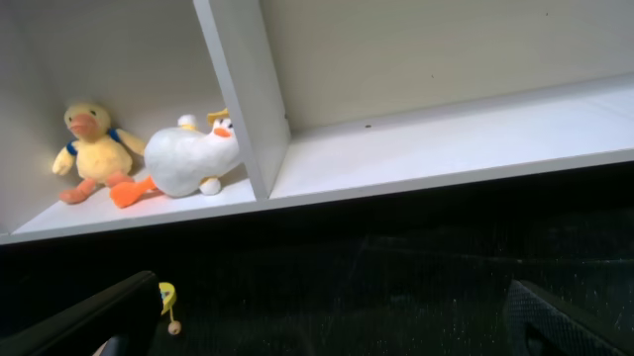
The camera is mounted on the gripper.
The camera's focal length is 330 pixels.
(1) what is distance of point <202, 322> to the camera
Answer in m. Answer in JSON.
Solution: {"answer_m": 0.317}
(2) distance camera point <109, 82>
Answer in m. Answer in JSON.
Solution: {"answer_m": 0.447}
(3) Kindly provide the distance between point <467, 147> and point <311, 168>. Answer in m. Answer in JSON.
Solution: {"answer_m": 0.168}
(4) What's the range from the camera to point <467, 147>? Answer in m. Answer in JSON.
Solution: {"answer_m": 0.341}
(5) how far between point <202, 322> and point <109, 82>
Answer in m. Answer in JSON.
Solution: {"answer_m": 0.352}
(6) Which is the closer of the two, point <318, 273> or point <448, 312>? Answer in JSON.
Solution: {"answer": "point <448, 312>"}
(7) What depth does the camera see point <311, 168> at? Answer in m. Answer in JSON.
Solution: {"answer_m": 0.367}
(8) What's the distance to point <47, 152> from the camera position? Answer in m. Answer in JSON.
Solution: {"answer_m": 0.429}
